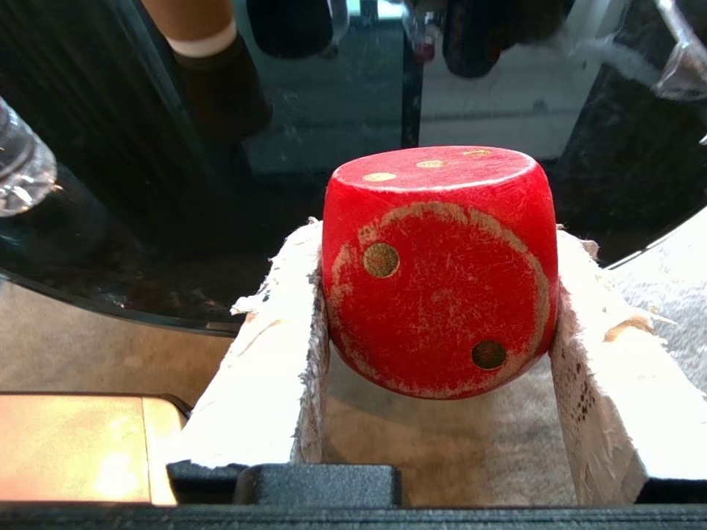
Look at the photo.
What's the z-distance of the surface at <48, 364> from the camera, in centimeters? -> 75.0 cm
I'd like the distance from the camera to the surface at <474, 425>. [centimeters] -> 65.5 cm
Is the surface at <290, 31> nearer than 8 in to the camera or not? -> No
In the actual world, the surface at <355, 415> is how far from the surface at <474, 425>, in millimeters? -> 170 mm
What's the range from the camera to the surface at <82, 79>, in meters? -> 0.388 m
